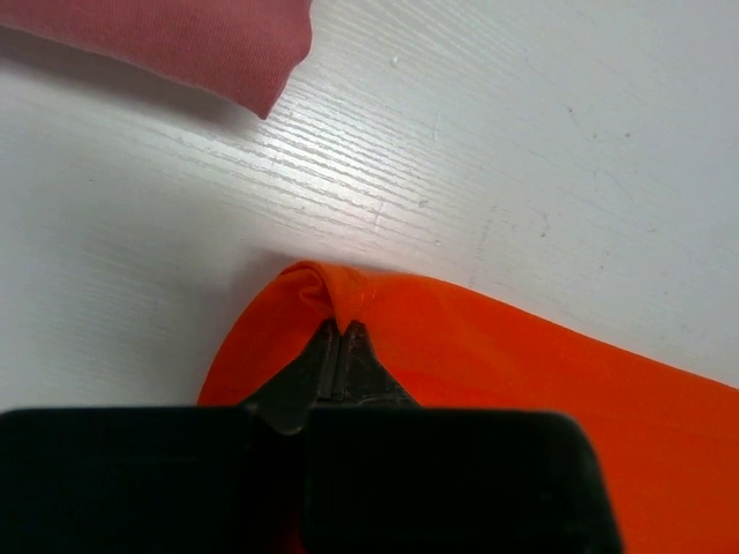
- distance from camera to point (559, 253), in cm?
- 23.3 centimetres
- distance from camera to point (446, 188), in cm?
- 20.8 centimetres
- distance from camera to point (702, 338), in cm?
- 27.3 centimetres
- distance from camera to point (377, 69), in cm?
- 18.9 centimetres
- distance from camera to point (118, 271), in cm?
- 17.8 centimetres
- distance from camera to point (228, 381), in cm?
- 18.5 centimetres
